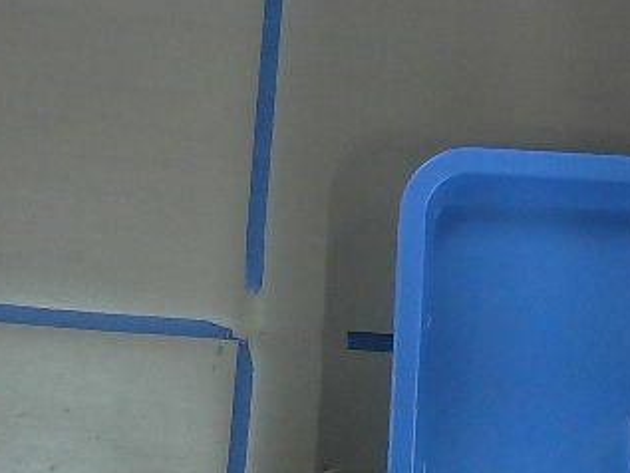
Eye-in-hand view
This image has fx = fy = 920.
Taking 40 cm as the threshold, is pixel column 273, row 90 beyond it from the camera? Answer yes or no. yes
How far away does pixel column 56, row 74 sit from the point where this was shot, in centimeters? 52.9 cm
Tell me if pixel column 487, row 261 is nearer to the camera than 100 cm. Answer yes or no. yes
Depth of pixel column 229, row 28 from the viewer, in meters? 0.537 m
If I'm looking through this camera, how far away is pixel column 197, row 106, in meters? 0.532 m
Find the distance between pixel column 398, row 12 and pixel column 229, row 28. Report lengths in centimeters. 9.8 cm
